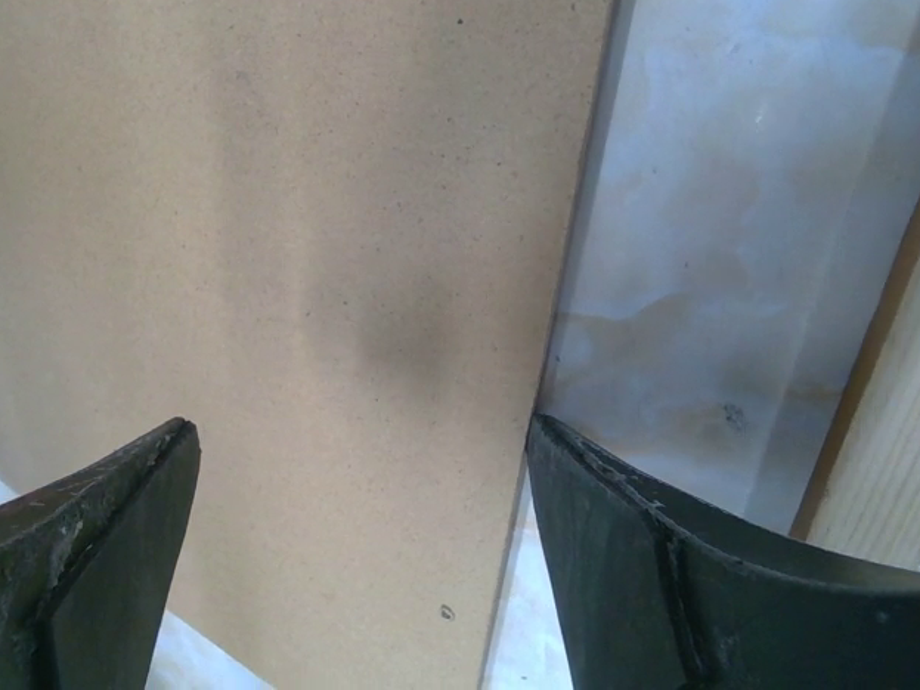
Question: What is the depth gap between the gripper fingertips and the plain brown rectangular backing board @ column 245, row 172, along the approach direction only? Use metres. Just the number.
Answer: 0.065

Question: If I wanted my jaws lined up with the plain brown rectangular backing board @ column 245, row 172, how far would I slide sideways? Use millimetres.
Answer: 32 left

